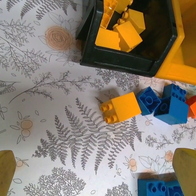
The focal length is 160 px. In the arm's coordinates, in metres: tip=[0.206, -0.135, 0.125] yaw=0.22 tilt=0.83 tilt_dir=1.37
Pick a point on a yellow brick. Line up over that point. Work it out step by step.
Yellow brick: at (121, 107)
Going straight down, the gripper lands at: (55, 150)
Error right in the picture ≈ 0.076 m
Error up in the picture ≈ 0.053 m
Picture right, in the arm's axes = (cos(yaw), sin(yaw)) = (cos(0.22), sin(0.22)) = (0.976, 0.218)
Picture up, in the arm's axes = (-sin(yaw), cos(yaw)) = (-0.218, 0.976)
Move = error right · picture right + error up · picture up = 0.076 · (0.976, 0.218) + 0.053 · (-0.218, 0.976) = (0.063, 0.068) m
Target = tip + move = (0.206, -0.135) + (0.063, 0.068) = (0.269, -0.067) m
Length of the move = √(0.063² + 0.068²) = 0.093 m
Lined up before moving (within 0.02 m)? 0.093 ≥ 0.02, so no
